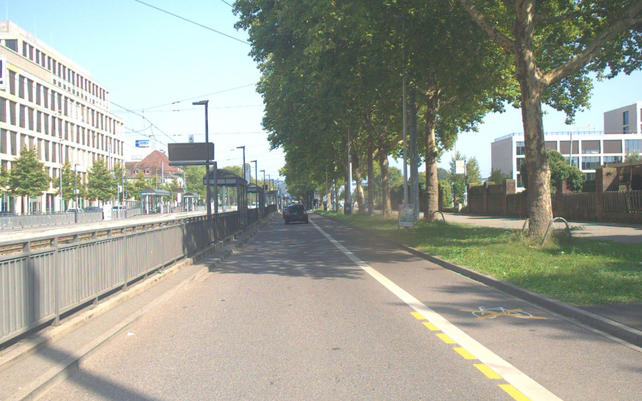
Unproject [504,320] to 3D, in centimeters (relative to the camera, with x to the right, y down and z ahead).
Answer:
(244, 153, 832)

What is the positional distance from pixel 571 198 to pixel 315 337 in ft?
102

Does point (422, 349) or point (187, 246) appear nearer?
point (422, 349)

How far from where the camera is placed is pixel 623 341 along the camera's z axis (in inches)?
282

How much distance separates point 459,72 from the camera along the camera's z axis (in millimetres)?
26933

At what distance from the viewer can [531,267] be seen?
1256 cm

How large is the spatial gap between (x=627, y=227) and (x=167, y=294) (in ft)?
69.7

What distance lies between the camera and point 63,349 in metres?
6.21

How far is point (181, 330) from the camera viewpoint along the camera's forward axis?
769 cm

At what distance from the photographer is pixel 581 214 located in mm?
33690

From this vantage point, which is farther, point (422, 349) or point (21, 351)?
point (422, 349)

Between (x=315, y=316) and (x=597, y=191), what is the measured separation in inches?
1067

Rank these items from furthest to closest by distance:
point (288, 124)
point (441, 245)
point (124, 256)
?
point (288, 124) → point (441, 245) → point (124, 256)

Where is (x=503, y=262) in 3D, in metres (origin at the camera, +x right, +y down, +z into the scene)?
(3.98, 1.30, 13.67)

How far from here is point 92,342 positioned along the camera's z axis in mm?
6559

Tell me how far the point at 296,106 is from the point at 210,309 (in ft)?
112

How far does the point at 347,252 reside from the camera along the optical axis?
19531 millimetres

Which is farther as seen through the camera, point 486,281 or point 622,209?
point 622,209

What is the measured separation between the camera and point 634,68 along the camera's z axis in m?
23.5

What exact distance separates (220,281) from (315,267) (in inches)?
130

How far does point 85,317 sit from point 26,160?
223 ft

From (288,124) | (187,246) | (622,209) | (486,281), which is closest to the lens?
(486,281)

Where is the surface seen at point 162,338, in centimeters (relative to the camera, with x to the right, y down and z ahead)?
(-183, 152, 716)
